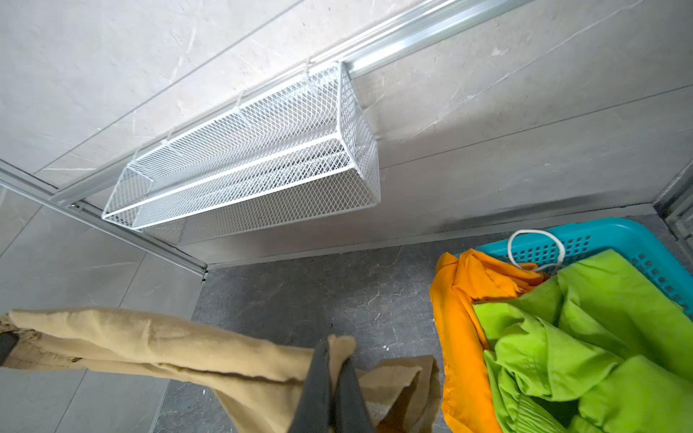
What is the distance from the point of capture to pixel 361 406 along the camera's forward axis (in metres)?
0.063

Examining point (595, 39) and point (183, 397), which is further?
point (183, 397)

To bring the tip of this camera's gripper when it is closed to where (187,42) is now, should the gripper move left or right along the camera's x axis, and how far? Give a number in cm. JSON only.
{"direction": "left", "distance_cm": 16.8}

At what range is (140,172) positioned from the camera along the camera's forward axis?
44.4 cm

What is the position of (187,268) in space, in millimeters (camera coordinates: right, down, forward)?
(-518, 172, 862)

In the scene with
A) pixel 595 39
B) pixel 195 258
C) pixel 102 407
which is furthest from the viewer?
pixel 195 258

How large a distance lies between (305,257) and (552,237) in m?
0.533

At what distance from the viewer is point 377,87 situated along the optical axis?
0.300m

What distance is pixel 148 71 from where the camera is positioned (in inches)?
12.42

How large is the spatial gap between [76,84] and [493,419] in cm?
69.3

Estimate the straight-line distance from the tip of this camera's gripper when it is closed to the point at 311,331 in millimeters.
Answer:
528

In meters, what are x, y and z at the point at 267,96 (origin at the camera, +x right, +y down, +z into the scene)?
(-0.084, -0.143, 0.310)

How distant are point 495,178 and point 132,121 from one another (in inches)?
23.03

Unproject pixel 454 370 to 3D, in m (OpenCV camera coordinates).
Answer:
(0.185, 0.219, 0.369)

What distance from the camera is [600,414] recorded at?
0.251 metres

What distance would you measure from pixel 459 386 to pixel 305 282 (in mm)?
399

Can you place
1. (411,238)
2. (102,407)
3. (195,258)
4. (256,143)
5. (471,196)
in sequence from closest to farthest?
(256,143), (471,196), (411,238), (102,407), (195,258)

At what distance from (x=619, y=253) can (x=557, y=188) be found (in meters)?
0.121

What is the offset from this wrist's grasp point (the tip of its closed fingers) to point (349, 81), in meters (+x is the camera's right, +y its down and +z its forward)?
(0.019, -0.196, 0.185)

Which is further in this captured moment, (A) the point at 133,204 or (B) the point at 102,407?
(B) the point at 102,407

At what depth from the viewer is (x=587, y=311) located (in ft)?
1.090

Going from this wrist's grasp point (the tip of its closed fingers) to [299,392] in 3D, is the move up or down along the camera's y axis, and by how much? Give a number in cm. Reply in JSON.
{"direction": "down", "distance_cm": 2.5}

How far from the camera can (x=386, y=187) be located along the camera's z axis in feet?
1.425

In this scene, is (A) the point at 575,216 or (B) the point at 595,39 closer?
(B) the point at 595,39

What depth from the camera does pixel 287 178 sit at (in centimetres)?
29.4

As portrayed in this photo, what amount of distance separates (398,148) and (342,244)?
12.96 inches

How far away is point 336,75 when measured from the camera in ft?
0.919
